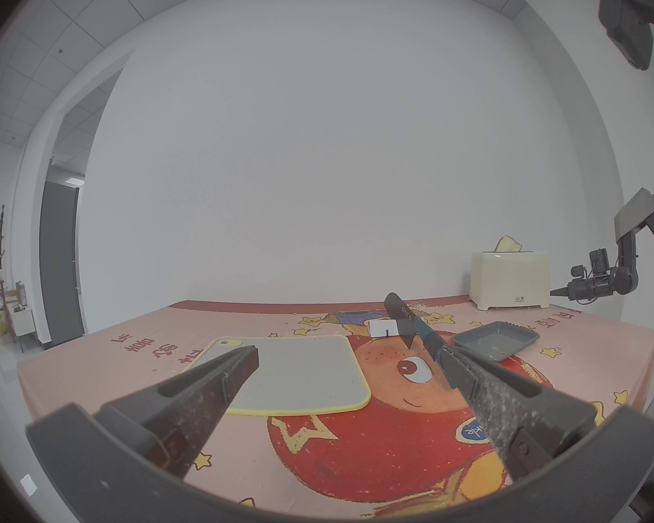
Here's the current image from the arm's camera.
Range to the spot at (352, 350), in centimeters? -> 32.2 cm.
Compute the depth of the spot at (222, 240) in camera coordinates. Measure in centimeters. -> 63.9 cm.
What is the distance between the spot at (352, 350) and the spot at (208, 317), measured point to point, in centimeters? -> 39.7 cm.
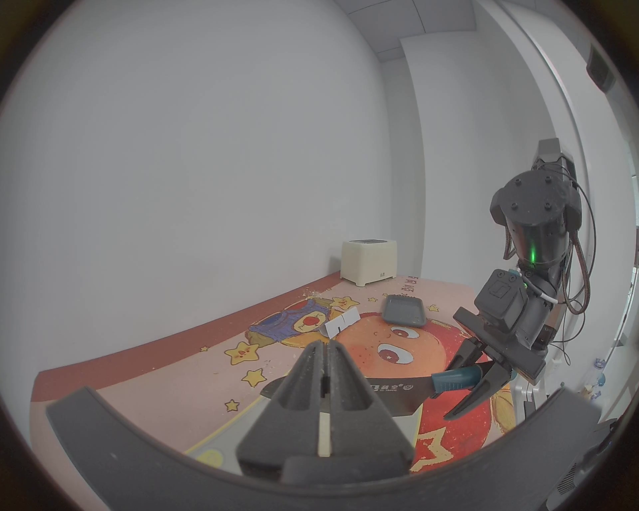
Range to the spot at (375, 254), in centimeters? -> 63.5 cm.
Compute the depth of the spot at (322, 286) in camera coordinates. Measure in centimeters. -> 63.3 cm.
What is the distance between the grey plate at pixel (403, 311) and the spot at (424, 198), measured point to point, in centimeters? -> 117.1 cm.
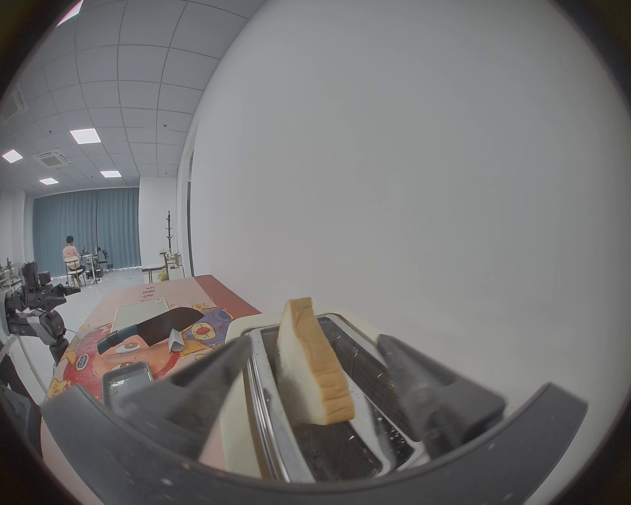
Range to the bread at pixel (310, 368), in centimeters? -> 6.7 cm.
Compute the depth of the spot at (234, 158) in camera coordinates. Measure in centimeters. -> 57.2 cm.
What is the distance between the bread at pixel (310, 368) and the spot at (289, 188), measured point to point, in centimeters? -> 34.3 cm.
